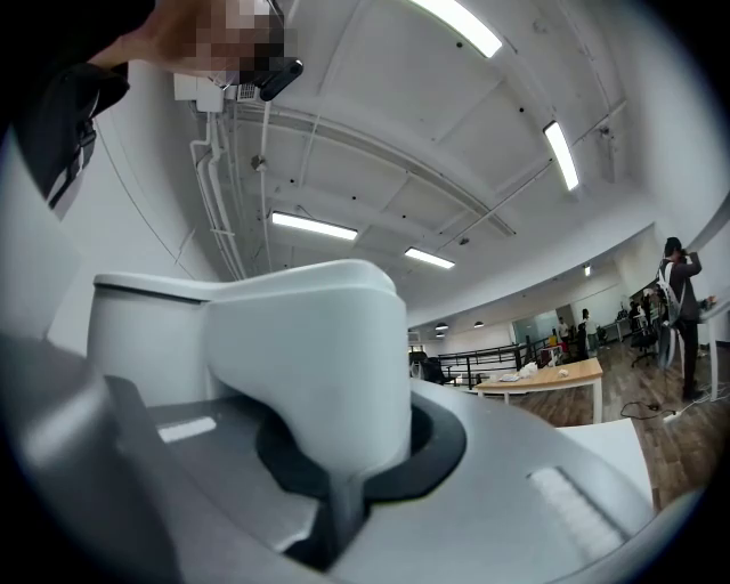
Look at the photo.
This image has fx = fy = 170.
From the camera, how far is the spot at pixel (390, 261)? Measure in metres. Answer: About 4.49m.
Which has the lower depth value, the spot at pixel (218, 240) or the spot at pixel (406, 207)? Answer: I'd say the spot at pixel (218, 240).
Tell me how far into the scene the spot at pixel (283, 218) sits, measured from the camera. Measure in metres. Answer: About 1.89m from the camera.
Tell me by how much the spot at pixel (378, 243) is farther from the camera than the spot at pixel (307, 162). Measure in metres. Answer: The gap is 1.82m.
